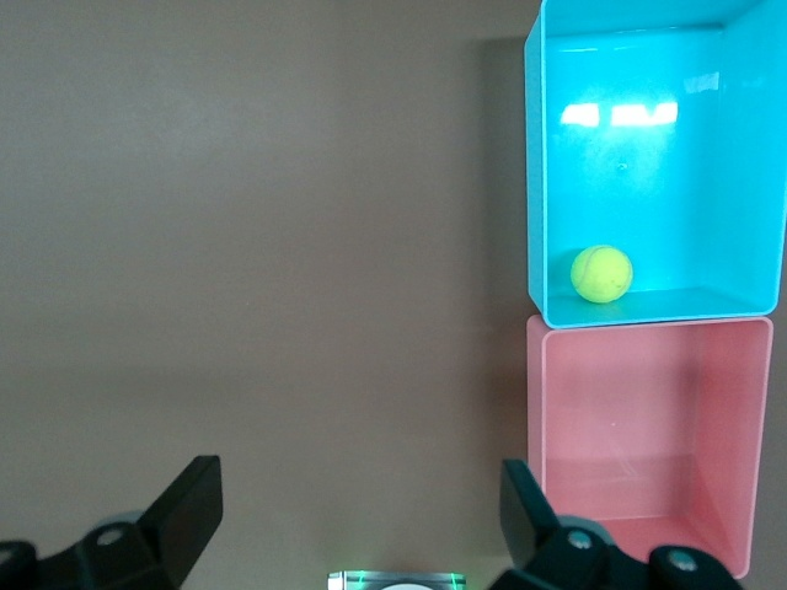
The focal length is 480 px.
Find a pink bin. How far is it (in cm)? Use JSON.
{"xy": [646, 412], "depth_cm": 61.6}
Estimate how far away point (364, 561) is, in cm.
66.4
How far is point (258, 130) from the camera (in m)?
0.55
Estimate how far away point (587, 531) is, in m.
0.11
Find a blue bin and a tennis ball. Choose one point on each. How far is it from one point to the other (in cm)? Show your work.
Blue bin: at (657, 97), depth ≈ 54.2 cm
Tennis ball: at (603, 273), depth ≈ 52.9 cm
Difference in the image plane ≈ 21.5 cm
Depth difference = 54.2 − 52.9 = 1.3 cm
Distance = √(difference in the image plane² + depth difference²) = √(21.5² + 1.3²) = 21.5 cm
